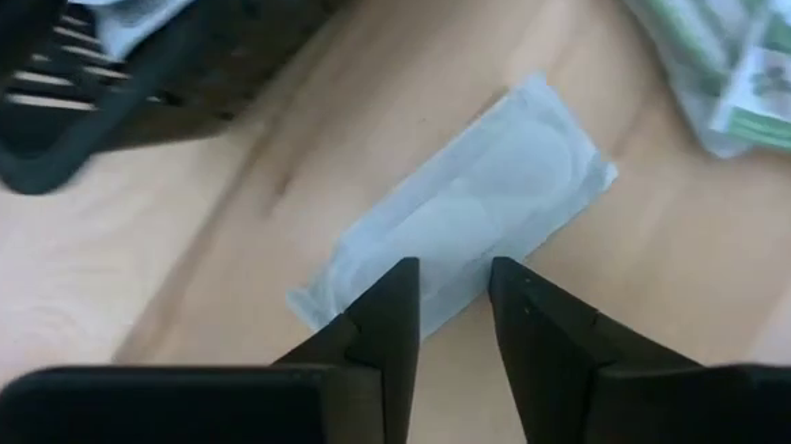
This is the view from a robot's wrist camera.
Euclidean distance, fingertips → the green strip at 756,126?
7.4 cm

